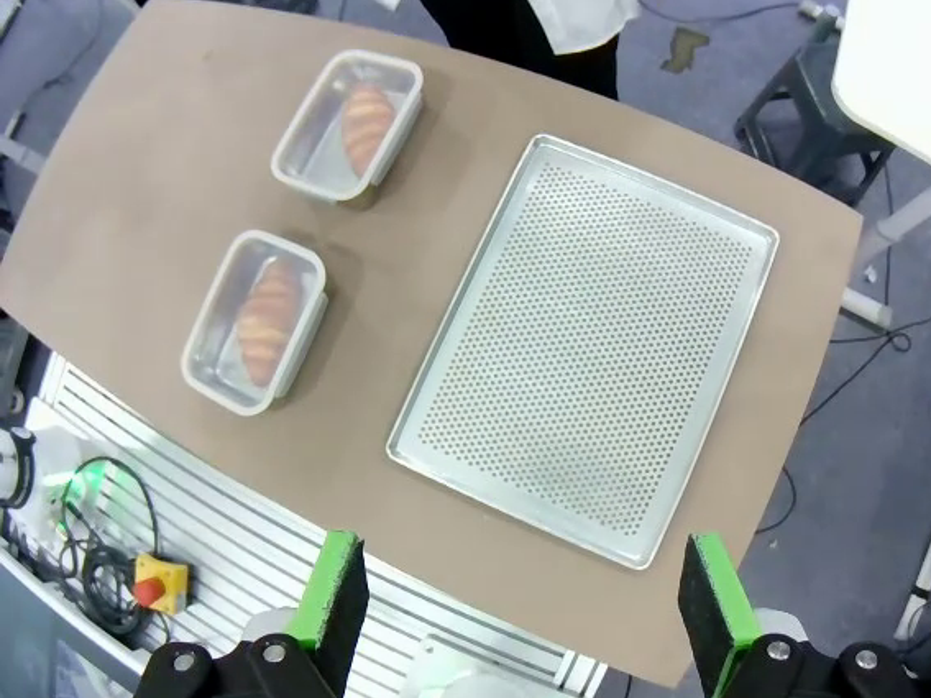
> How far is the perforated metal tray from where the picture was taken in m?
0.631 m
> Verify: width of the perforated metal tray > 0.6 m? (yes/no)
No
